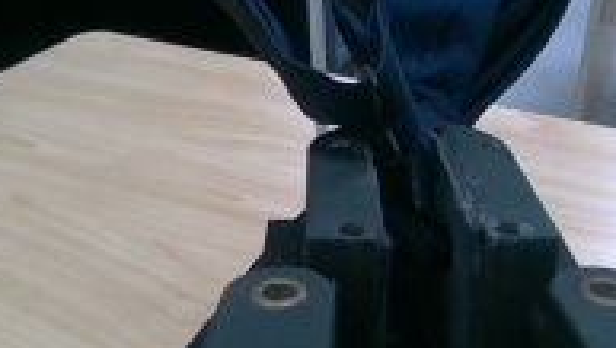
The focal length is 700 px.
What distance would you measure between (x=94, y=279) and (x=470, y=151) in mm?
339

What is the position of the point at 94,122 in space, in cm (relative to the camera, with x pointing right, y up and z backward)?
(-16.4, 4.0, -54.5)

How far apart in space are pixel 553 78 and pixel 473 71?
6.465ft

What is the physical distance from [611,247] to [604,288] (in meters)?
0.355

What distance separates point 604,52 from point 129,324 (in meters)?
1.401

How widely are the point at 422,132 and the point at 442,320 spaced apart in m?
0.028

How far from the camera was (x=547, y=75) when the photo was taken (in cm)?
196.7

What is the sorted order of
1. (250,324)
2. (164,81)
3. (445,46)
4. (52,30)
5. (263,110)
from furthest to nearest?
(52,30) > (164,81) > (263,110) > (445,46) > (250,324)

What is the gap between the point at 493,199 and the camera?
82mm

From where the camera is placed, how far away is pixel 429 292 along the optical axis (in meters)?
0.091

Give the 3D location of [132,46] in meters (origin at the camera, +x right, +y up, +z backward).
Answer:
(-0.166, 0.122, -0.668)

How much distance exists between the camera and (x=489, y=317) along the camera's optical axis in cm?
7.8

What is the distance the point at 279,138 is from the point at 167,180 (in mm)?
88

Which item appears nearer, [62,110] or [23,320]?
[23,320]

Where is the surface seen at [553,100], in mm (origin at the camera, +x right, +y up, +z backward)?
(668, 199, -1842)

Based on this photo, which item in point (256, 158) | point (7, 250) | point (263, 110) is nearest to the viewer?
point (7, 250)

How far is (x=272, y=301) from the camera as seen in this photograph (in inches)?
2.79

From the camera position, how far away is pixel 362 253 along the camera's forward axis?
0.078m

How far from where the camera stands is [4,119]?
0.559 metres

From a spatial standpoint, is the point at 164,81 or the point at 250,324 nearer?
the point at 250,324

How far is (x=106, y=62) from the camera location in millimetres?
638

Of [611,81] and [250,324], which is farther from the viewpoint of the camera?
[611,81]

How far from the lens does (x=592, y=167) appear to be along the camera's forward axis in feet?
1.516
